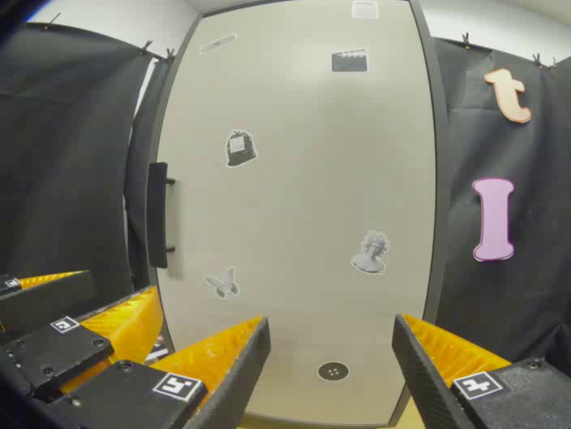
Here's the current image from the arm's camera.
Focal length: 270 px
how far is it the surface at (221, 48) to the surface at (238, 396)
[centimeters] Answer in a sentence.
The distance of the surface at (221, 48) from the surface at (238, 396) is about 44.5 cm.

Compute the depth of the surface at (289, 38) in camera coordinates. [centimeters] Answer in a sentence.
Measured from the camera, the surface at (289, 38) is 28.2 cm away.

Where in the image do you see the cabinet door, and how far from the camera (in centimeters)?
(300, 205), 28.0 cm

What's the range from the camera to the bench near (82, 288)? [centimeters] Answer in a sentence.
The camera can't see the bench from here.

